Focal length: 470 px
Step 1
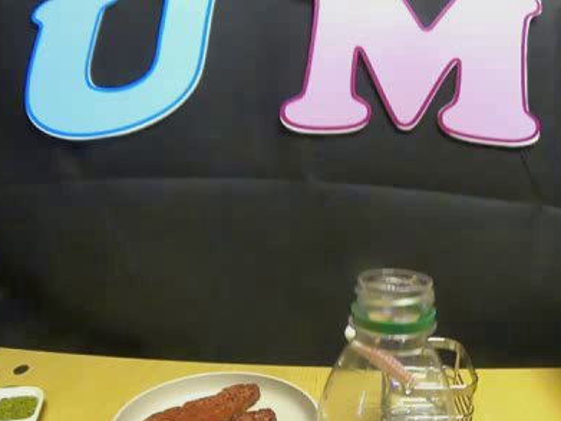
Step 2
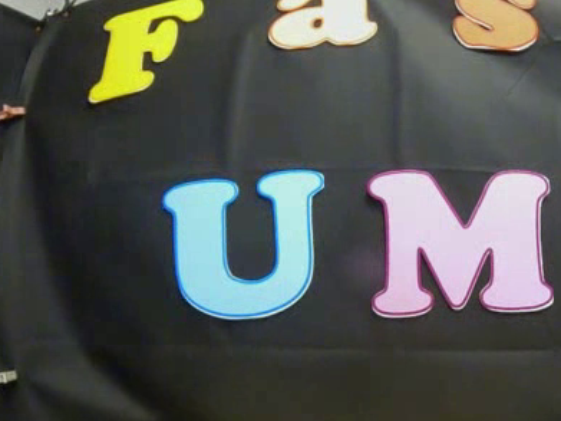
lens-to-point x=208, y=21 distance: 103.8 cm
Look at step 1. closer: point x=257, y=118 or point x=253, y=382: Point x=253, y=382
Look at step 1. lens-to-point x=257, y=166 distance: 60.1 cm
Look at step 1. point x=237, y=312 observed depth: 61.4 cm
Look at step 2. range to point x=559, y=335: 74.6 cm
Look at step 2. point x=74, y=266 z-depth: 98.5 cm
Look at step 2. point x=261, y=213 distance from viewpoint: 90.5 cm
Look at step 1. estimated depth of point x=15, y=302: 65.0 cm
